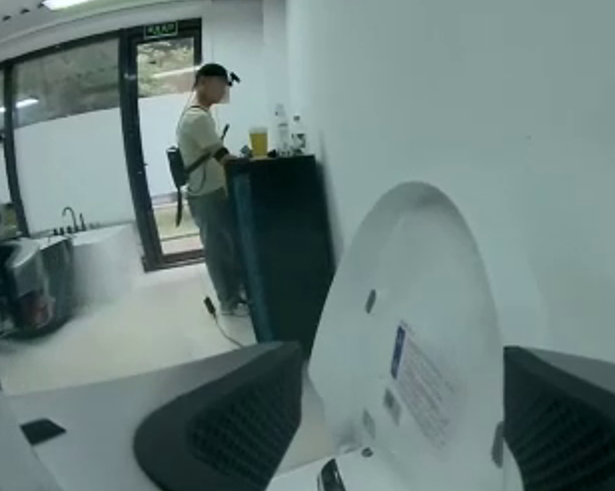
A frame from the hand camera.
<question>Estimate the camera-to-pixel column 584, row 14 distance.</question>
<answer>Approx. 0.11 metres.</answer>
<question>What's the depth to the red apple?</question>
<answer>Not found.</answer>
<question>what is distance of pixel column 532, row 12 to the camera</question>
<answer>Approx. 0.15 metres.</answer>
